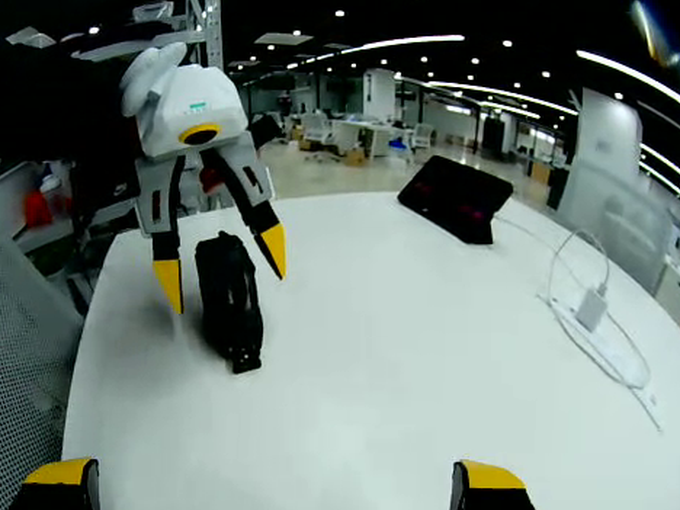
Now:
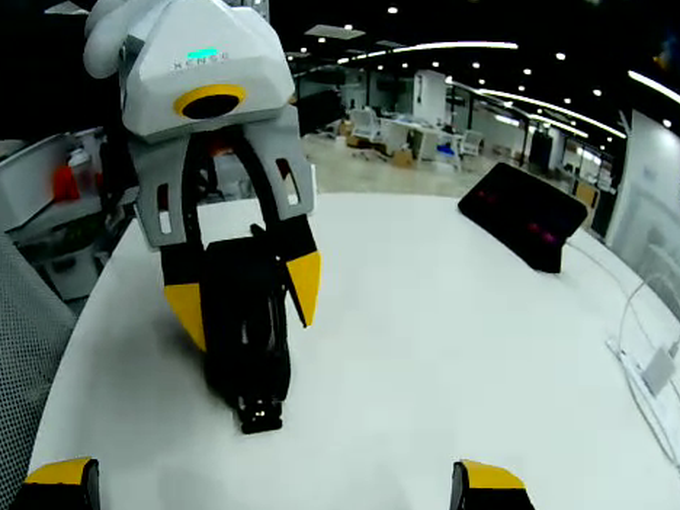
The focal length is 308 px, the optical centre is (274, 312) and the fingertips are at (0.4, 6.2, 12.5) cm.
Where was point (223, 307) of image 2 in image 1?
[212, 274]
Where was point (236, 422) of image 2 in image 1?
[226, 366]
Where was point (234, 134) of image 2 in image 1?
[212, 154]
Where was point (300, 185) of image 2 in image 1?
[261, 181]
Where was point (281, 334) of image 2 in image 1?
[255, 301]
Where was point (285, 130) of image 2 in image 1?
[245, 147]
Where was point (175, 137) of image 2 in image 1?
[172, 157]
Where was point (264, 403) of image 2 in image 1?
[246, 349]
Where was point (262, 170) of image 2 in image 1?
[234, 175]
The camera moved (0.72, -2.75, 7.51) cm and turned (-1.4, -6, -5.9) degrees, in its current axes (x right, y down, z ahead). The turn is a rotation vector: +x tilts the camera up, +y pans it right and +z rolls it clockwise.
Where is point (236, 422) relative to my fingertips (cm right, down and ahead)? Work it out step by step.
Same point in image 1: (226, 366)
Lens distortion: small
Without the rotation = (226, 366) rotated by (1.4, 6, 5.9) degrees = (254, 354)
Parallax in y = 354 - 422 = -68 px
Pixels from centre = 354 - 312 = 42 px
Depth = (focal length × move down - pixels from centre × move ahead) / parallax = (308 × (-2.75) - 42 × 7.51) / (-68) = (-847 - 315.42) / (-68) = -1162.42 / (-68) = 17.1 cm
Right of the camera ≈ -2.3 cm
Down from the camera ≈ 6.4 cm
From the fingertips = (right, down, depth) - fingertips = (-2.3, 6.4, 17.1) - (0.4, 6.2, 12.5) = (-2.7, 0.2, 4.6) cm
Between the fingers? no
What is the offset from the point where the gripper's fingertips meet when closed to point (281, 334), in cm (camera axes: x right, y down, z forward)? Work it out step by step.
Same point in image 1: (255, 301)
Lens distortion: small
Without the rotation = (255, 301) rotated by (1.4, 6, 5.9) degrees = (289, 293)
Parallax in y = 293 - 334 = -41 px
Pixels from centre = 293 - 312 = -19 px
Depth = (focal length × move down - pixels from centre × move ahead) / parallax = (308 × (-2.75) - (-19) × 7.51) / (-41) = (-847 - (-142.69)) / (-41) = -704.31 / (-41) = 17.2 cm
Right of the camera = (x - centre x) × depth / focal length = (281 - 274) × 17.2 / 308 = 0.4 cm
Down from the camera = (y - centre y) × depth / focal length = (334 - 312) × 17.2 / 308 = 1.2 cm
From the fingertips = (right, down, depth) - fingertips = (0.4, 1.2, 17.2) - (0.4, 6.2, 12.5) = (0.0, -5.0, 4.7) cm
Between the fingers? no
